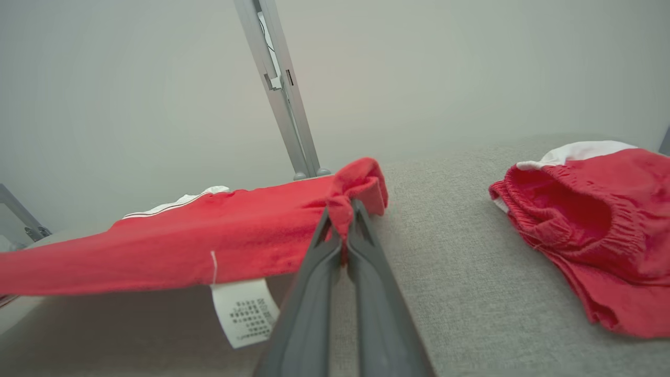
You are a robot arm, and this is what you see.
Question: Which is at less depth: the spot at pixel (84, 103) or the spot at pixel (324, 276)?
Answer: spot at pixel (324, 276)

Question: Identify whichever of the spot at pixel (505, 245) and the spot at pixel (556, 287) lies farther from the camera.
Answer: spot at pixel (505, 245)

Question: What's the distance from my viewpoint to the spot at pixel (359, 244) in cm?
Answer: 7.9

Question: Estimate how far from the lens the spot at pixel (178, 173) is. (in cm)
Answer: 74.5

